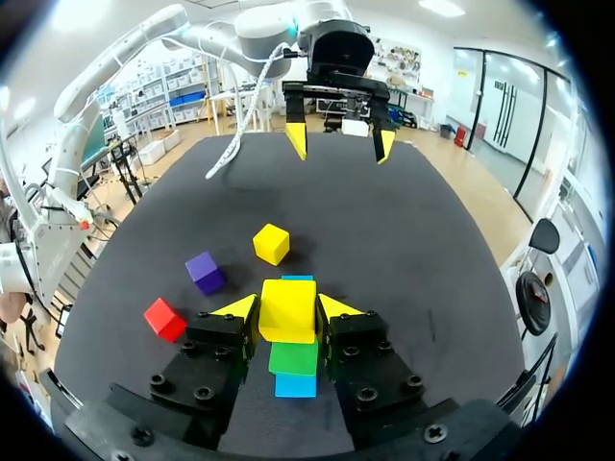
### Please estimate how far pixel (x=430, y=129) lies from the top yellow cube located at (x=288, y=308).
approximately 501cm

### Work out how far the top yellow cube located at (x=288, y=308) is from the camera's viewpoint.
approximately 10cm

### Which lies at a shorter distance from the camera: pixel (x=430, y=129) or pixel (x=280, y=267)?
pixel (x=280, y=267)

